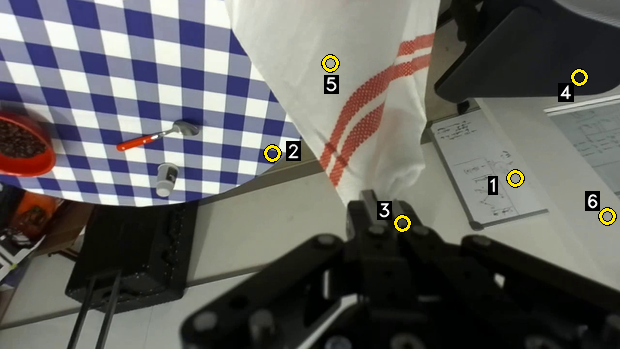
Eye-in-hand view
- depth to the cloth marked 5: 17.6cm
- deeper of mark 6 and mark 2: Mark 6
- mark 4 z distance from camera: 78.0cm
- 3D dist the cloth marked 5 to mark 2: 62.5cm
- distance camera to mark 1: 137.0cm
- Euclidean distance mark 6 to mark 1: 35.9cm
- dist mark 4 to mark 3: 87.8cm
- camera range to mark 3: 13.9cm
